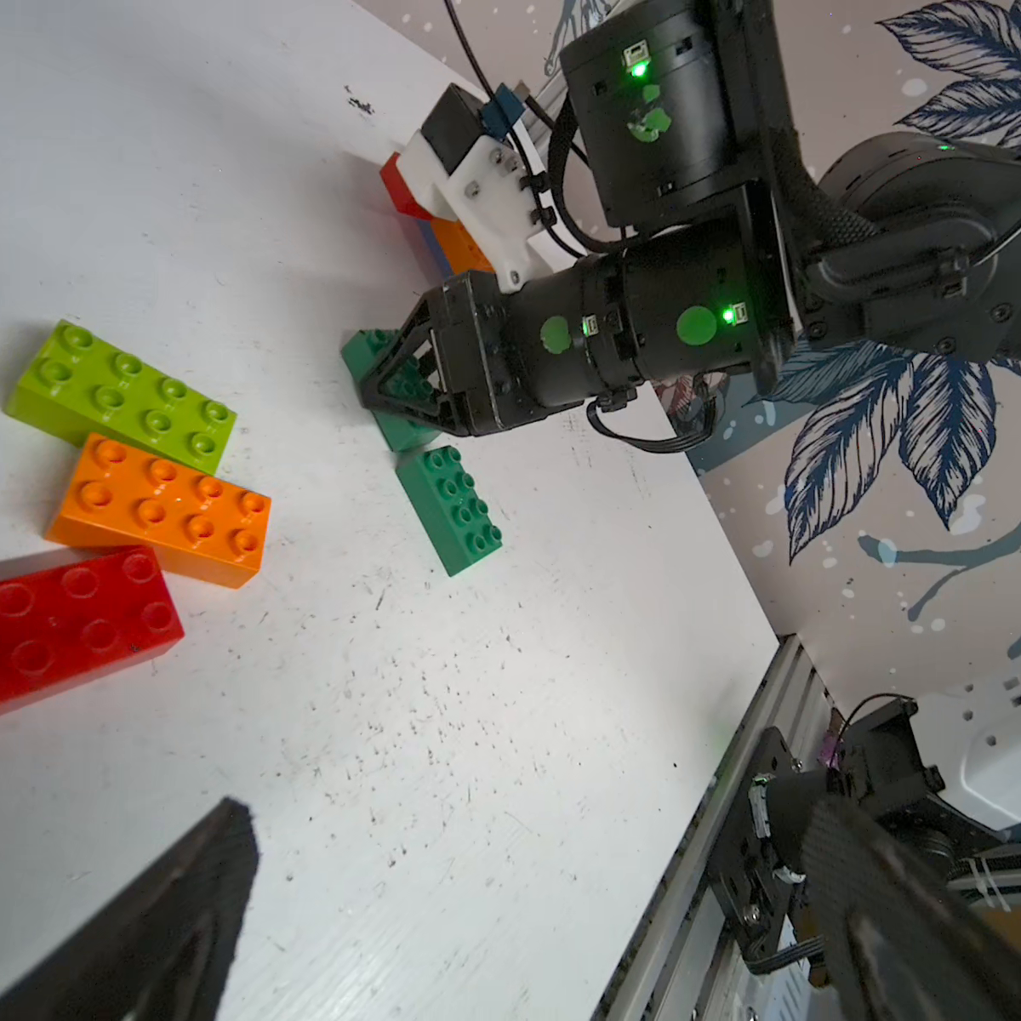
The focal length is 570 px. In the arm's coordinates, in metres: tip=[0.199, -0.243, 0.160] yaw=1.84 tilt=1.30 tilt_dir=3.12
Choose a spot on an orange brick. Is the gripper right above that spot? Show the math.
Orange brick: pixel (138, 498)
Spot straight below the gripper: (173, 916)
Offset right in the image ≈ -0.061 m
Offset up in the image ≈ 0.105 m
Image right, in the arm's axes = (cos(yaw), sin(yaw)) = (cos(1.84), sin(1.84)) = (-0.266, 0.964)
Image up, in the arm's axes = (-sin(yaw), cos(yaw)) = (-0.964, -0.266)
Move = offset right * image right + offset up * image up = -0.061 * (-0.266, 0.964) + 0.105 * (-0.964, -0.266) = (-0.085, -0.087) m
Target = tip + move = (0.199, -0.243) + (-0.085, -0.087) = (0.114, -0.330) m
Length of the move = sqrt((-0.085)^2 + (-0.087)^2) = 0.122 m
Lined up (within 0.02 m)? 0.122 >= 0.02, so no
